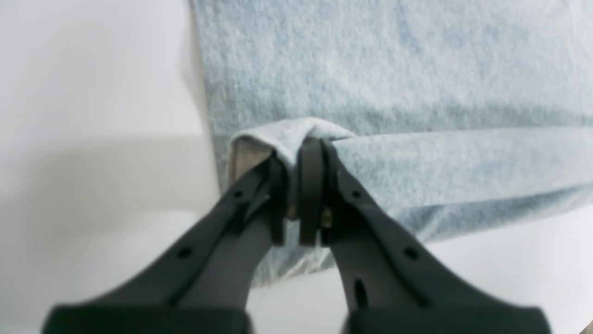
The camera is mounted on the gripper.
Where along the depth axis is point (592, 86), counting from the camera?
245mm.
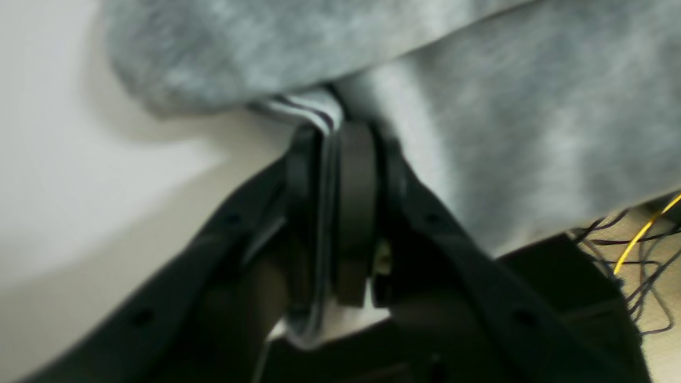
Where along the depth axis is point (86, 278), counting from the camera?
152mm.
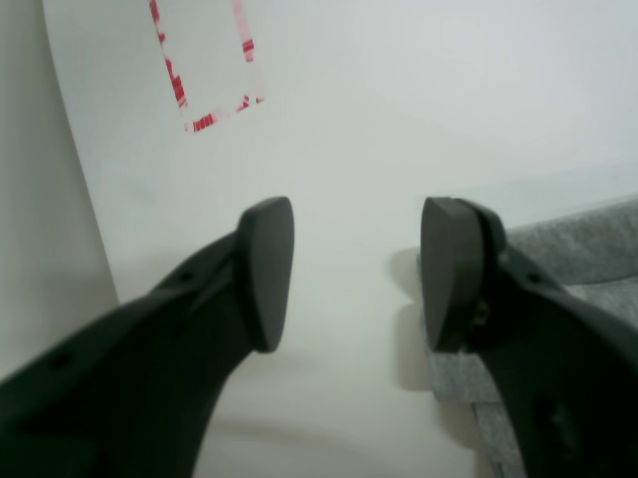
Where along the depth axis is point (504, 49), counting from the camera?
179mm.
